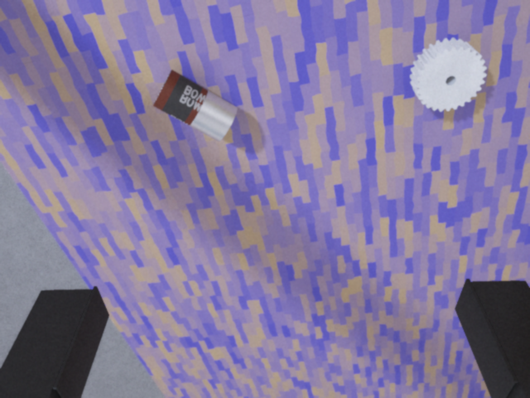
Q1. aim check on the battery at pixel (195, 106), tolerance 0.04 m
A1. No.

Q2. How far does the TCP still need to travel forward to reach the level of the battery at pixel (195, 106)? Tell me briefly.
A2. About 0.237 m, forward only.

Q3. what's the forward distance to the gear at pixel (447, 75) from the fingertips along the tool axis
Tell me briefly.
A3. 0.246 m in the pointing direction.

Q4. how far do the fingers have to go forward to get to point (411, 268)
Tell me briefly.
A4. Point (411, 268): 0.265 m.

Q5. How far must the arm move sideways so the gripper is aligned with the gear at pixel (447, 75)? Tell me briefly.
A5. 0.136 m right, roughly.

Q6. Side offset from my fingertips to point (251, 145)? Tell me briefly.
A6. Something like 0.018 m left.

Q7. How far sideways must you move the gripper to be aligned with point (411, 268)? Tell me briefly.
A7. Looks like 0.164 m right.

